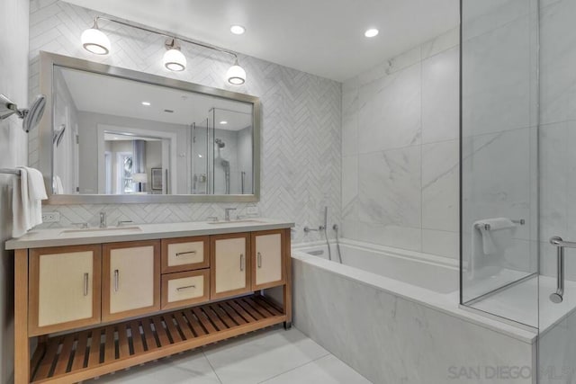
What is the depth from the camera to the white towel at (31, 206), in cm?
148.3
